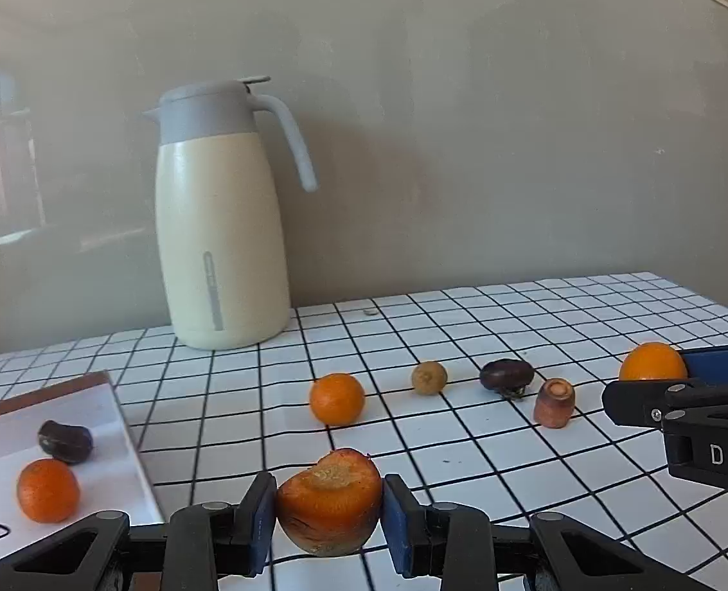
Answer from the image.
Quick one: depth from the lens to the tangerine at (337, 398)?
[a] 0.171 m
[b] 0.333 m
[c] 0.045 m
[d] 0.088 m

b

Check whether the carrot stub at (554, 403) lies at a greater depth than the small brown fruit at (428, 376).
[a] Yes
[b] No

b

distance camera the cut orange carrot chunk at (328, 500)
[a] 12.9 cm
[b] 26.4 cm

a

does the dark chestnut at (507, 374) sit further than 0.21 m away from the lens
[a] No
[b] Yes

b

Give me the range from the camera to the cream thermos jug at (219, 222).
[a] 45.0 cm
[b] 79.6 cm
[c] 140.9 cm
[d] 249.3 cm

a

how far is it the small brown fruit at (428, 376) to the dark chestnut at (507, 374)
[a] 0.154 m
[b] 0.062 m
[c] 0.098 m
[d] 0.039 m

b

